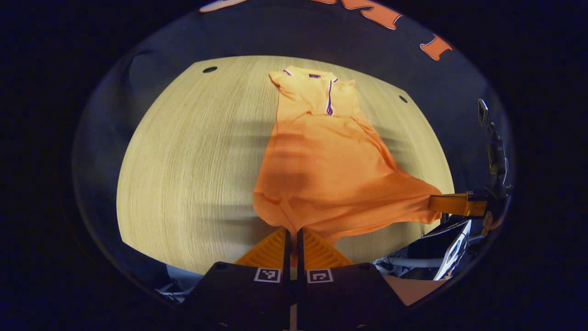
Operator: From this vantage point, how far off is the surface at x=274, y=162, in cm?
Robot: about 24.8 cm
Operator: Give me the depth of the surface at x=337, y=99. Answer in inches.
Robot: about 13.6 in
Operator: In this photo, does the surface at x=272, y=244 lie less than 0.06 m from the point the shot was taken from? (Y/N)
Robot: N
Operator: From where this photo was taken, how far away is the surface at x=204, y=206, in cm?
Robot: about 19.8 cm
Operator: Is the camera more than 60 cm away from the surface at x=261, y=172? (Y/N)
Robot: N
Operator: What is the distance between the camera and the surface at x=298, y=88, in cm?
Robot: about 33.8 cm
